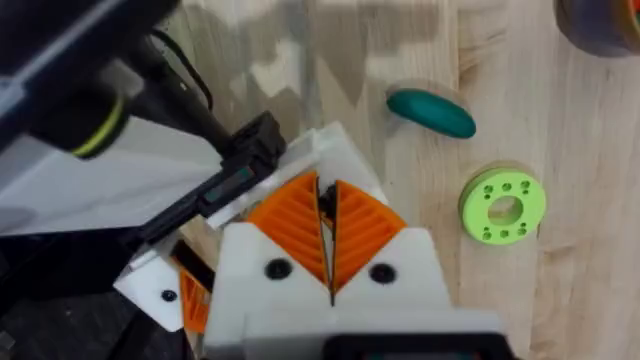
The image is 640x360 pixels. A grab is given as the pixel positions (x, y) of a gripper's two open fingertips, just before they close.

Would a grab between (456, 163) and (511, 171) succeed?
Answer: No

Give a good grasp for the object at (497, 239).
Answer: [[448, 196], [503, 199]]

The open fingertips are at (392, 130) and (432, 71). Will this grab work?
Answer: Yes

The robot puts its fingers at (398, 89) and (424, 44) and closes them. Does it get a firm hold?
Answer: No

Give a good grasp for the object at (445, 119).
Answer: [[417, 133], [443, 84]]

